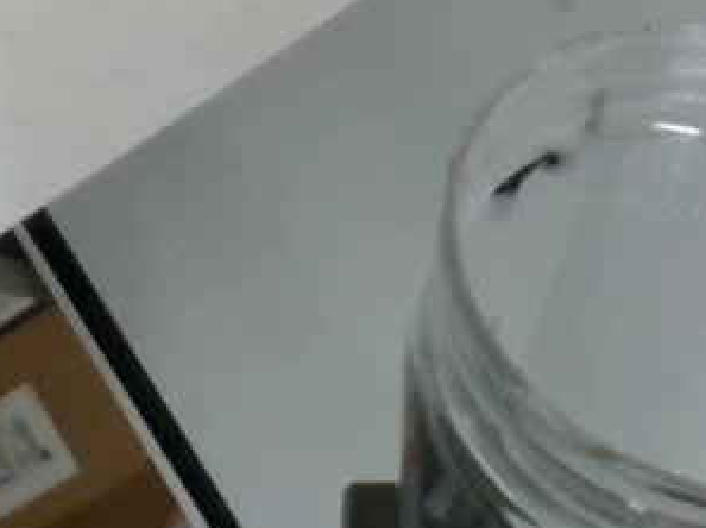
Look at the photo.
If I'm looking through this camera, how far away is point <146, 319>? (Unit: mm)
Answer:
1060
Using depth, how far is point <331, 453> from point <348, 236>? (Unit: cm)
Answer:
15.3
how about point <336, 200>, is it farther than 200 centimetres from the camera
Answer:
No.
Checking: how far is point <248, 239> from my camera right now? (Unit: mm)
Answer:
1034
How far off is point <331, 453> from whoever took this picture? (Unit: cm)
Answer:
100.5
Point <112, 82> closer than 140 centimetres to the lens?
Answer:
Yes.
